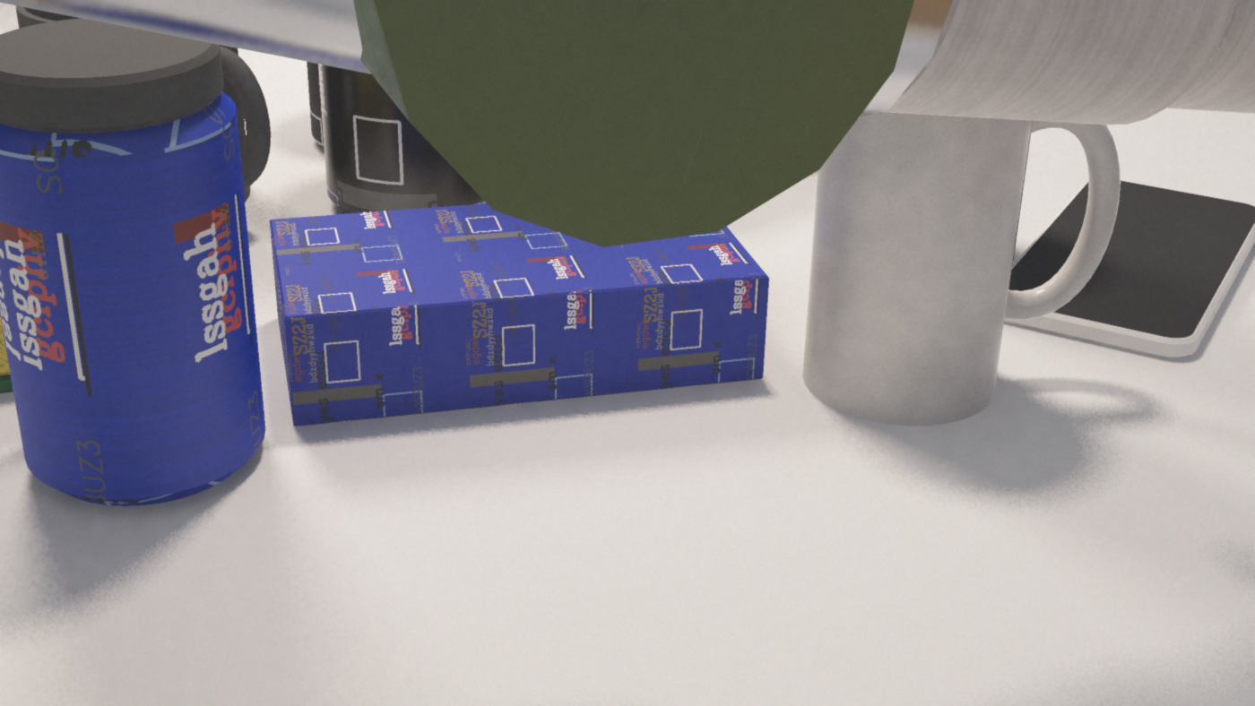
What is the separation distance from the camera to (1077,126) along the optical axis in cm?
51.7

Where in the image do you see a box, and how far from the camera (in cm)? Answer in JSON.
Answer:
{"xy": [501, 313], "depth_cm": 51.7}

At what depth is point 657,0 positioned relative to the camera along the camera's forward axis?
277 mm

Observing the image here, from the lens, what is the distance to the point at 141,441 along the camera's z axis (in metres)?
0.457

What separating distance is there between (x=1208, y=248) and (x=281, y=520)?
1.284 feet

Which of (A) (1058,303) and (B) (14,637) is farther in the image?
(A) (1058,303)

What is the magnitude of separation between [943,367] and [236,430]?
22.3 cm

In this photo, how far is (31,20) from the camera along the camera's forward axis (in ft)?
2.072

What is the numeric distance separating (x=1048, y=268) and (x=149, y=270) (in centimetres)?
35.0

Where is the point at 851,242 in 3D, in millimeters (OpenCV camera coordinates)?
(71, -35, 508)

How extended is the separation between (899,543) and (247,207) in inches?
13.86

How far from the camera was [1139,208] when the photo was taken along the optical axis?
0.686 metres

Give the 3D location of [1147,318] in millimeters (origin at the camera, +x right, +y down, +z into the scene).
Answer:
(190, -13, 585)

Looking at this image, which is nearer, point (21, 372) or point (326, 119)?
point (21, 372)

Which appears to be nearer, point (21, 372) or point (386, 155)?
point (21, 372)

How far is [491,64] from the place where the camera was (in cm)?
27.1

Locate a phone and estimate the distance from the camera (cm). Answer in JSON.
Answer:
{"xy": [1144, 269], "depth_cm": 62.6}

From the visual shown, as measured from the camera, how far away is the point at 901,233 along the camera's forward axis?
49.7 centimetres

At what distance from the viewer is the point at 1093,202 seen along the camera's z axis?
53.2 cm
